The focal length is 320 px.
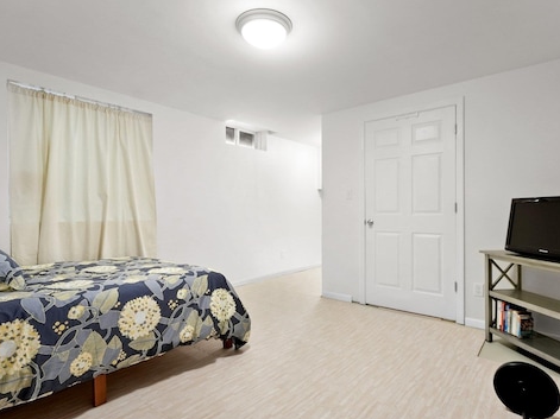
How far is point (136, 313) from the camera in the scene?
2002mm

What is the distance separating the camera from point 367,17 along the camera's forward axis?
211 cm

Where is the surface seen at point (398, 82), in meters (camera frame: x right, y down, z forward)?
(1.16, -1.24, 3.15)

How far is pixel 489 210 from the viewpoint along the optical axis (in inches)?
117

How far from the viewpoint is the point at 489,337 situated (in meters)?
2.66

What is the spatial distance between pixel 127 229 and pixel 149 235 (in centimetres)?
24

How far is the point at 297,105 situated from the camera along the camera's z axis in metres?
3.82

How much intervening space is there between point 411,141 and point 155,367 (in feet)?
10.4

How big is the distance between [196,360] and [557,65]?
370cm

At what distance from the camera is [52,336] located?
1.69 m

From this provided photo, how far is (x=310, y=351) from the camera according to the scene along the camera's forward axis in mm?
2514

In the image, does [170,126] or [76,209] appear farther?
[170,126]

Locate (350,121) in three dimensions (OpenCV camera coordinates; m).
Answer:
(0.85, -1.07, 3.93)

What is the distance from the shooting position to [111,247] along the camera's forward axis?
3354 millimetres

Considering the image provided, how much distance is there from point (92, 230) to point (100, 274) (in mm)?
1065

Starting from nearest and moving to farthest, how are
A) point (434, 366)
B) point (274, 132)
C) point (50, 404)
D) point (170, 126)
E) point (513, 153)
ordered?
point (50, 404), point (434, 366), point (513, 153), point (170, 126), point (274, 132)

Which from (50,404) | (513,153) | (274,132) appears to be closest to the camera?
(50,404)

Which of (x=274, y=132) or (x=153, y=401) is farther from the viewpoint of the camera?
(x=274, y=132)

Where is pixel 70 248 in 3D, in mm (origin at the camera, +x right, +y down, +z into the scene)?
(-1986, 372, 3084)

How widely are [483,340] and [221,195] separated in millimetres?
3338

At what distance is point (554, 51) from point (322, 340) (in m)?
2.94

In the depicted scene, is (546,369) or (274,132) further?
(274,132)

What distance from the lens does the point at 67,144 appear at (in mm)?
3089
